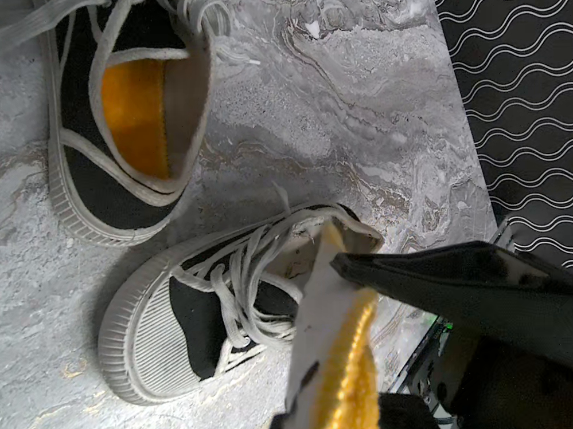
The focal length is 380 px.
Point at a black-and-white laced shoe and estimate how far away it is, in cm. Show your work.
Location: (193, 323)
Opposite edges: (203, 235), (266, 348)
Span in the image = sqrt((266 - 203)^2 + (348 - 235)^2) = 129 px
Physical span: about 9.1 cm
Depth = focal length * physical span / span in the image = 380 * 9.1 / 129 = 26.8 cm
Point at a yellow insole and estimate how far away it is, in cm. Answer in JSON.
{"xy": [133, 115], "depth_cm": 26.1}
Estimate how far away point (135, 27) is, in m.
0.232
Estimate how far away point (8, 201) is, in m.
0.239
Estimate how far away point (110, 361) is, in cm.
24.4
